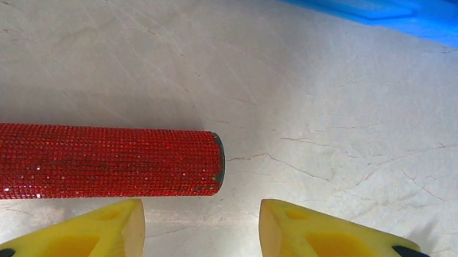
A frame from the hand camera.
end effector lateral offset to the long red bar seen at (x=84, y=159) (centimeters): left by 5.8
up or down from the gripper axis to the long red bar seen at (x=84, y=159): down
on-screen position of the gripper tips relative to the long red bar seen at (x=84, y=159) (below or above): below
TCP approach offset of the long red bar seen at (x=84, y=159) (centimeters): 5.9
